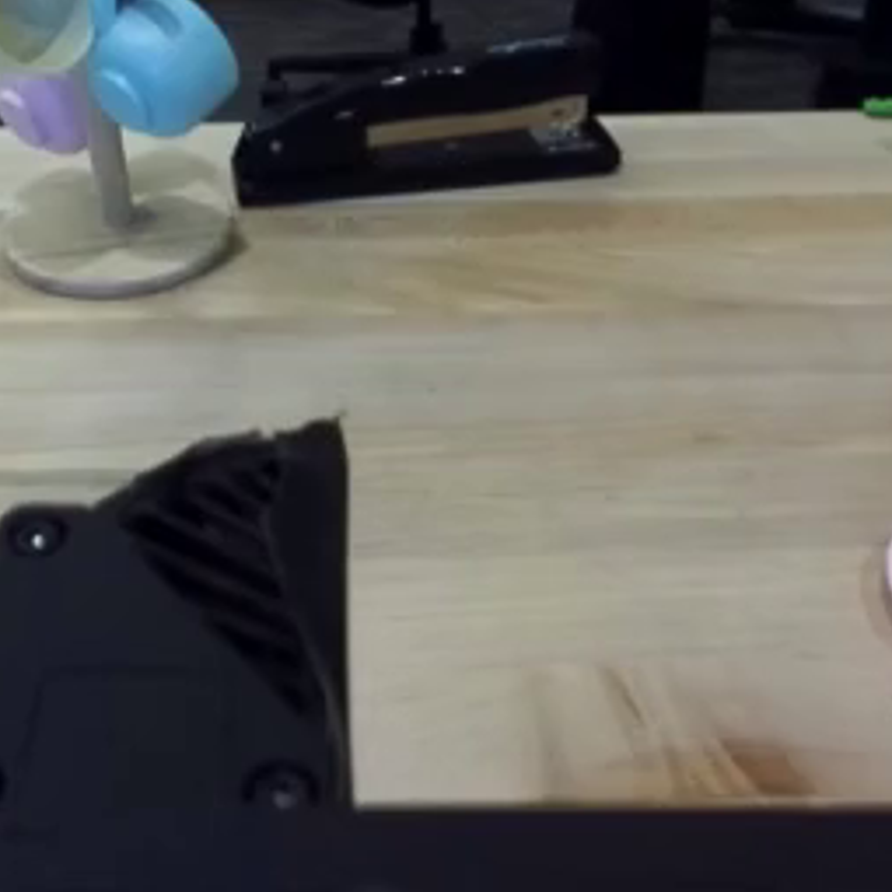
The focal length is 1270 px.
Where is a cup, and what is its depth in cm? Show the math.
Location: (162, 64)
Edges: (93, 86), (193, 4)
Size in the image = √((193 - 93)² + (86 - 4)²) = 129 px
True size ≈ 4.8 cm
Distance = focal length · true size / size in the image = 1270 · 4.8 / 129 = 47.3 cm
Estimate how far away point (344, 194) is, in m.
0.590
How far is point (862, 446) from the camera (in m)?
0.446
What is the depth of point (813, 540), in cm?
41.0
